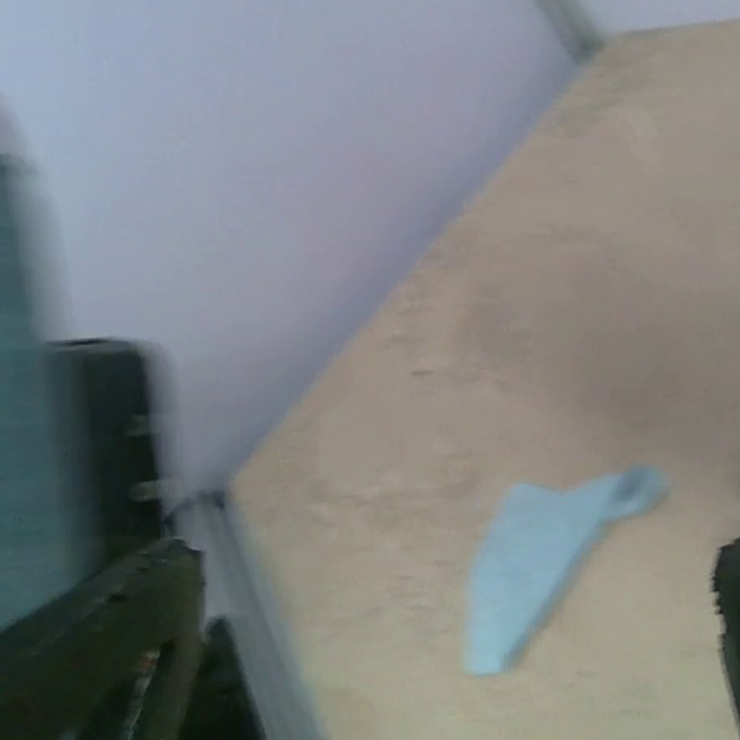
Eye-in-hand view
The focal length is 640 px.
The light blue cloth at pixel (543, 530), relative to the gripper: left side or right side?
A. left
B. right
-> B
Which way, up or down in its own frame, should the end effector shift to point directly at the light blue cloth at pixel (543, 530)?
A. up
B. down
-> B
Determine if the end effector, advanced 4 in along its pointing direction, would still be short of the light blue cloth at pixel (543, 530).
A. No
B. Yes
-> B
